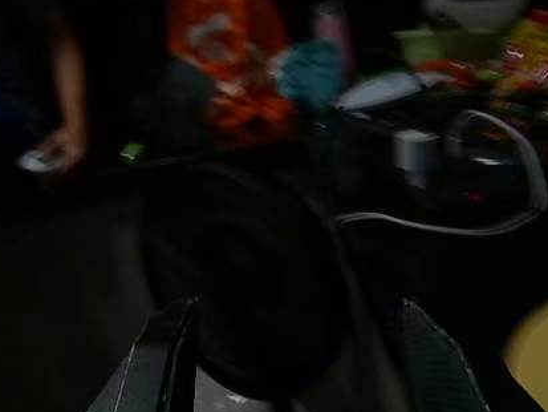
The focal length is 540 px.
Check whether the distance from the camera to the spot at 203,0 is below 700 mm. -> No.
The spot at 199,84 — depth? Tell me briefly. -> 1089 mm or so.
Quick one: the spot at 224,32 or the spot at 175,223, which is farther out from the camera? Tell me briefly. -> The spot at 224,32 lies farther out.
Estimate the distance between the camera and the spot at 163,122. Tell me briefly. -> Roughly 1086 mm from the viewpoint.
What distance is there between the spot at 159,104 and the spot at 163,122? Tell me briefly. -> It comes to 39 mm.
